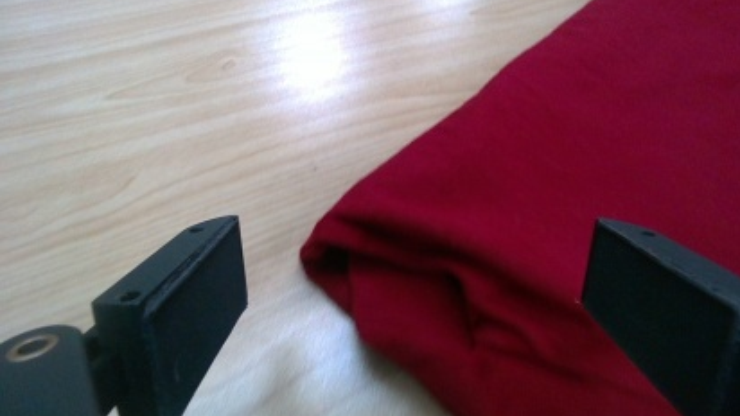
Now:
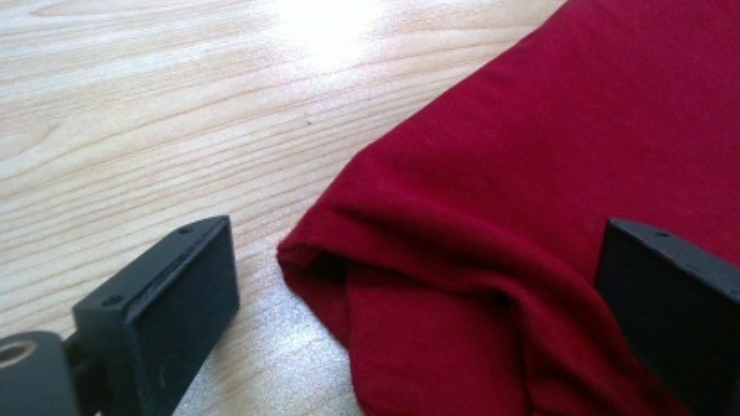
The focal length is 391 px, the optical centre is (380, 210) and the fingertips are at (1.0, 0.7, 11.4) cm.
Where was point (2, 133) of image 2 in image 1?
[96, 184]
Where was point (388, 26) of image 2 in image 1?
[370, 95]
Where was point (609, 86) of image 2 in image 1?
[526, 131]
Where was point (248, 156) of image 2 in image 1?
[274, 193]
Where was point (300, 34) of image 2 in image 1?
[305, 104]
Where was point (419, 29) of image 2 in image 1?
[392, 97]
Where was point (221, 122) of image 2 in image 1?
[252, 170]
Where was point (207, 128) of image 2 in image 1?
[242, 174]
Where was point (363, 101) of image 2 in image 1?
[354, 151]
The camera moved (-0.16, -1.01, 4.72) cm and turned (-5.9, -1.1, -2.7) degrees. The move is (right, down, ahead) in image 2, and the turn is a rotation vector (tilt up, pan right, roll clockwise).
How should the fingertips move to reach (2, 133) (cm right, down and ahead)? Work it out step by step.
Match in image 1: (96, 184)
Lens distortion: small
Without the rotation = (96, 184) rotated by (5.9, 1.1, 2.7) degrees = (106, 131)
Parallax in x = 106 - 2 = 104 px
Pixels from centre = 106 - 380 = -274 px
Depth = (focal length · move right - pixels from centre · move ahead) / parallax = (391 · (-0.16) - (-274) · 4.72) / 104 = (-62.56 - (-1293.28)) / 104 = 1230.72 / 104 = 11.8 cm
Right of the camera = (x - centre x) · depth / focal length = (2 - 380) · 11.8 / 391 = -11.4 cm
Down from the camera = (y - centre y) · depth / focal length = (133 - 210) · 11.8 / 391 = -2.3 cm
Offset = (right, down, depth) - fingertips = (-11.4, -2.3, 11.8) - (1.0, 0.7, 11.4) = (-12.4, -3.0, 0.4) cm
Between the fingers? no
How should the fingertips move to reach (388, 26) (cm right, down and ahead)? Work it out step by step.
Match in image 1: (370, 95)
Lens distortion: small
Without the rotation = (370, 95) rotated by (5.9, 1.1, 2.7) degrees = (384, 50)
Parallax in y = 50 - 26 = 24 px
Pixels from centre = 50 - 210 = -160 px
Depth = (focal length · move down - pixels from centre · move ahead) / parallax = (391 · (-1.01) - (-160) · 4.72) / 24 = (-394.91 - (-755.2)) / 24 = 360.29 / 24 = 15.0 cm
Right of the camera = (x - centre x) · depth / focal length = (388 - 380) · 15.0 / 391 = 0.3 cm
Down from the camera = (y - centre y) · depth / focal length = (26 - 210) · 15.0 / 391 = -7.1 cm
Offset = (right, down, depth) - fingertips = (0.3, -7.1, 15.0) - (1.0, 0.7, 11.4) = (-0.7, -7.8, 3.6) cm
Between the fingers? no
